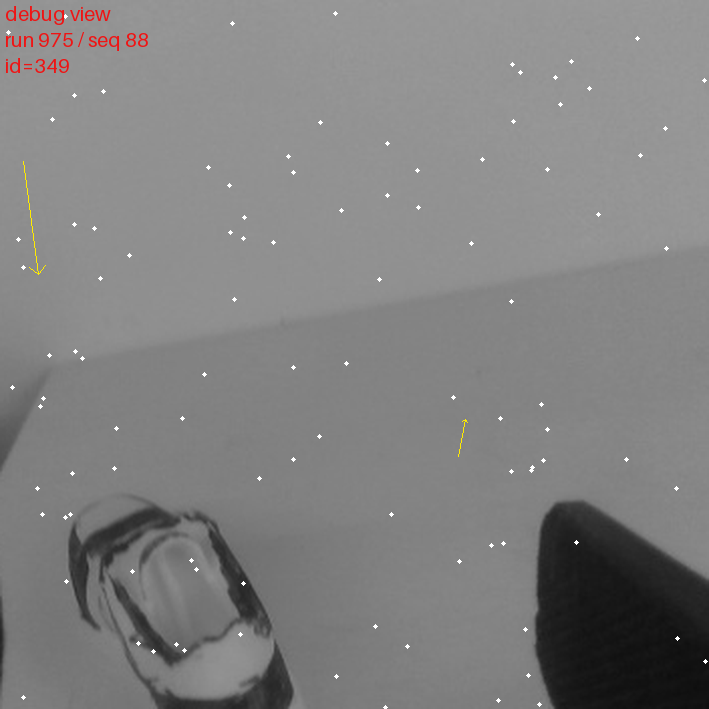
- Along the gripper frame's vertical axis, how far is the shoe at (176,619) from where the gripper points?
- down 12.3 centimeters
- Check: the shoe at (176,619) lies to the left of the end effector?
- yes
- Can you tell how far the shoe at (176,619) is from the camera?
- 29.9 centimeters
